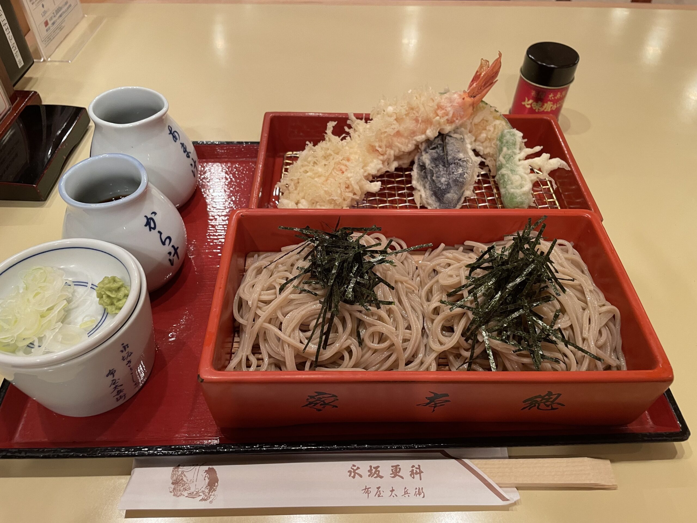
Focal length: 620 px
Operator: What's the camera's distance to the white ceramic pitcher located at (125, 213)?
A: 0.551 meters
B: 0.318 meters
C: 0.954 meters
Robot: B: 0.318 meters
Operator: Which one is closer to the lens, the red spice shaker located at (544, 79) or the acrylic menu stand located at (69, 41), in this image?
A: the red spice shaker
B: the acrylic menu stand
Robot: A: the red spice shaker
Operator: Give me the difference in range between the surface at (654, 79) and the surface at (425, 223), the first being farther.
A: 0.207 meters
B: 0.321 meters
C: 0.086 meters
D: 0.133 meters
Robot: A: 0.207 meters
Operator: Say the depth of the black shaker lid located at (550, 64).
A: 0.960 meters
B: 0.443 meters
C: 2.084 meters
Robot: B: 0.443 meters
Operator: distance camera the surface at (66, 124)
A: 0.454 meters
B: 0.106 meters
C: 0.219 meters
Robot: A: 0.454 meters
